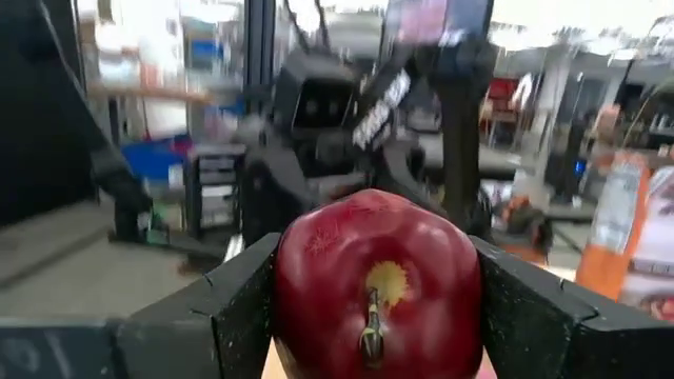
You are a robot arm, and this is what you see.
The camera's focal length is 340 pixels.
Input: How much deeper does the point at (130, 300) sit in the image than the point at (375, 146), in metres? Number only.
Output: 1.64
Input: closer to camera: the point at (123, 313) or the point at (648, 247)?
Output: point at (648, 247)
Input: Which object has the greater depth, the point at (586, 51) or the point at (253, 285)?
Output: point at (586, 51)
